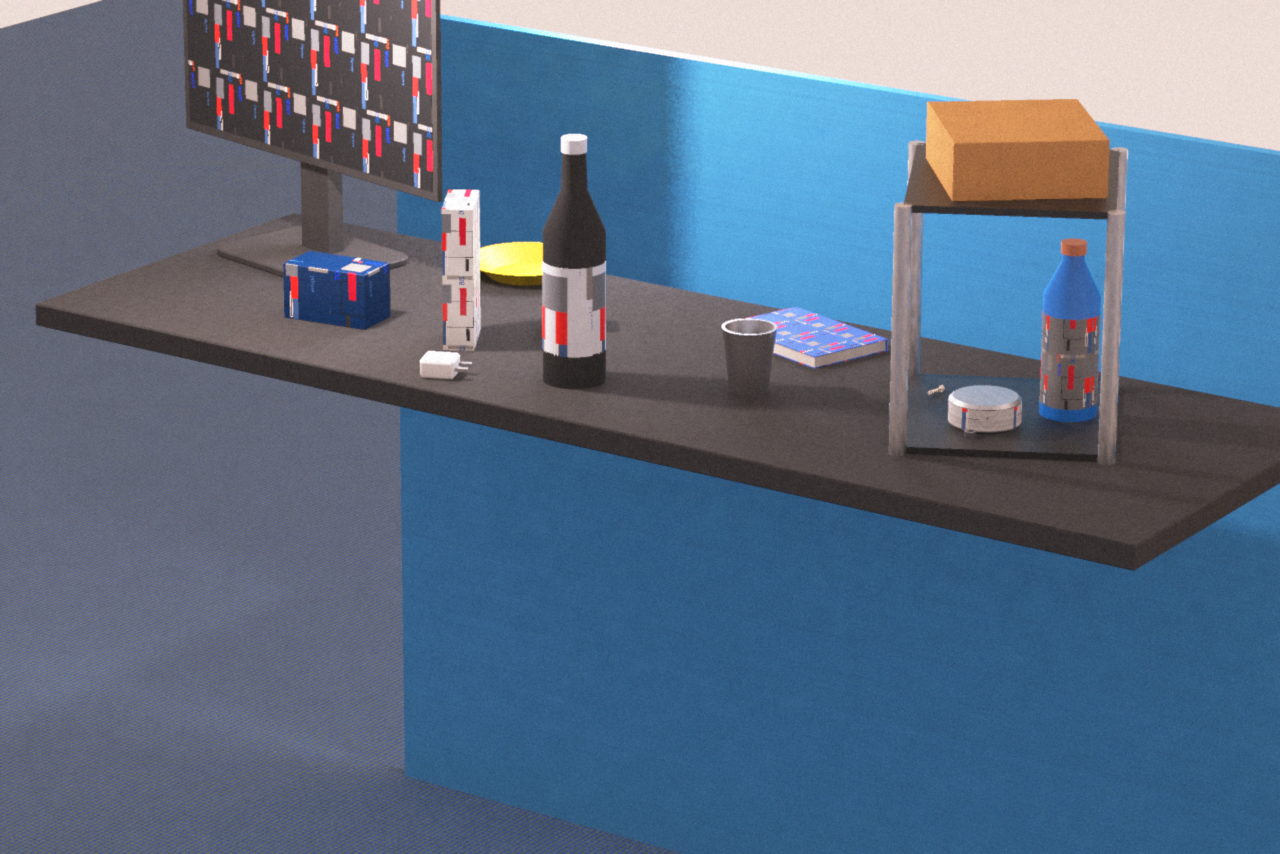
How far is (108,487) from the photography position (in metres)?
7.685

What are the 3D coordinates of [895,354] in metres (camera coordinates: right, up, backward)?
(0.290, 0.082, -4.963)

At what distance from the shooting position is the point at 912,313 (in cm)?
523.5

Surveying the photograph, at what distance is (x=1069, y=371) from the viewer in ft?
16.648

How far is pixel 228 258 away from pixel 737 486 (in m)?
0.773

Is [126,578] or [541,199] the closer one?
[541,199]

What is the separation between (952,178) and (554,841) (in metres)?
1.645

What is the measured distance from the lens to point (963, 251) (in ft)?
18.592

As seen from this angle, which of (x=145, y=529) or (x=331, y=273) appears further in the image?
(x=145, y=529)

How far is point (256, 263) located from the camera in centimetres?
570.9

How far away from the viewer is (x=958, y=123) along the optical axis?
16.380 feet

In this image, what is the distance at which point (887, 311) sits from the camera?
5759 mm

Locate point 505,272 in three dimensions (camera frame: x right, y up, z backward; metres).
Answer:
(-0.175, 0.201, -5.687)

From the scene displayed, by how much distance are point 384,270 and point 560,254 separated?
0.372m

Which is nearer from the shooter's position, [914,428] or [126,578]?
[914,428]

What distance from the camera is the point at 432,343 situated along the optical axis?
540.5cm

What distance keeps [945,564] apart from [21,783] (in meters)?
1.493
